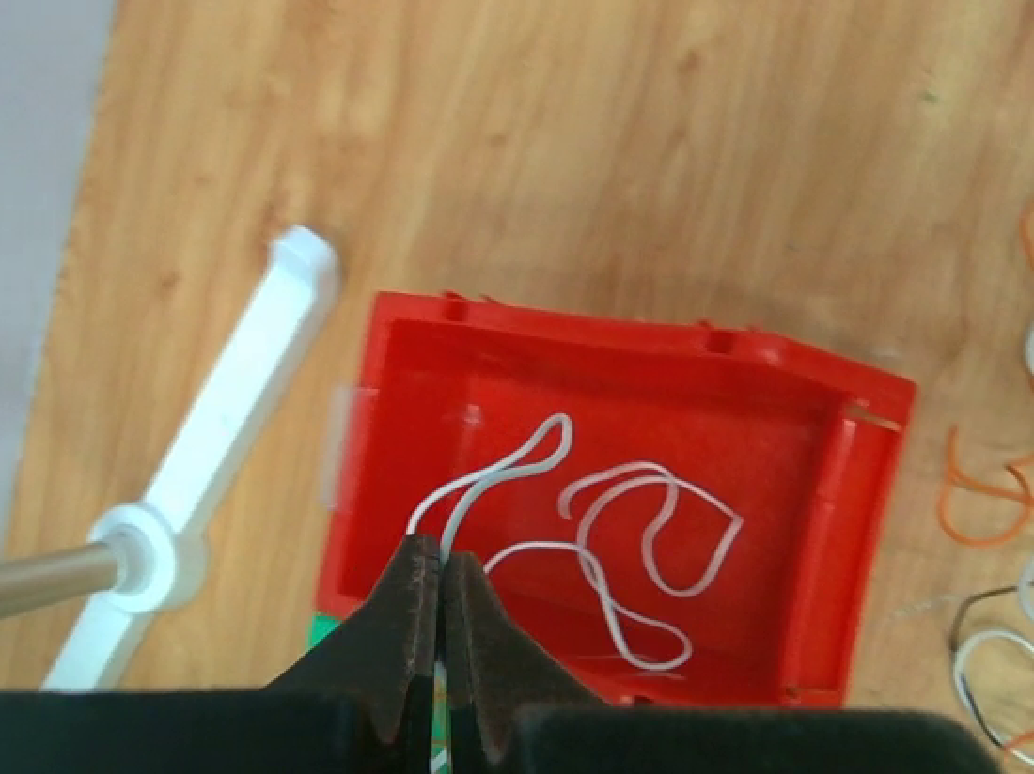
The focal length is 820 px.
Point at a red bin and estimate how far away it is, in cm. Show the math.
Position in the image: (613, 348)
Endpoints: (345, 447), (873, 552)
Size in pixels = √((873 - 345)² + (552 - 447)²) = 538 px
Physical size ≈ 18.1 cm
Distance = focal length · physical size / size in pixels = 820 · 18.1 / 538 = 27.6 cm
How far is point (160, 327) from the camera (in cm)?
43.9
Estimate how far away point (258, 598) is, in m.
0.408
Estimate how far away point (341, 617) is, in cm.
29.5
